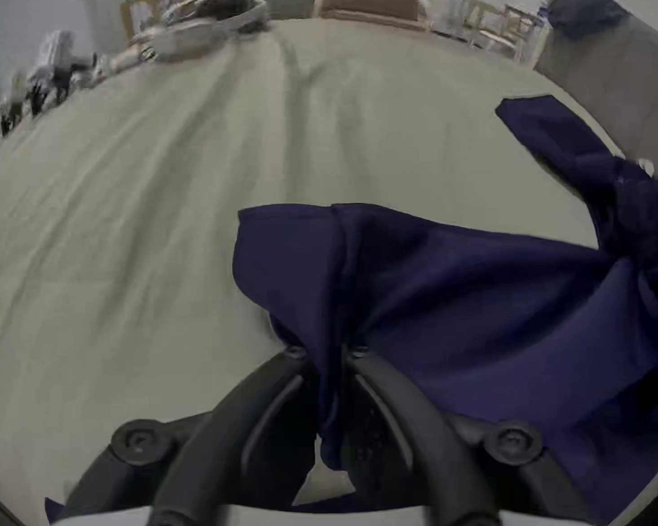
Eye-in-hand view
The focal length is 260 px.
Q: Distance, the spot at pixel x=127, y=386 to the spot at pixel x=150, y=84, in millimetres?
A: 386 mm
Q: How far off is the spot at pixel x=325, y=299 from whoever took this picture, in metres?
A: 0.101 m
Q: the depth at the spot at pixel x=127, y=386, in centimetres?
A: 9.0 cm
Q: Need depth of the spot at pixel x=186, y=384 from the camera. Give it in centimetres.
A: 9.5 cm
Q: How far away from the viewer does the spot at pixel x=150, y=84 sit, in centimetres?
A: 24.5 cm
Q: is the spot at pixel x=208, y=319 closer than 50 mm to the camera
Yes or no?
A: no
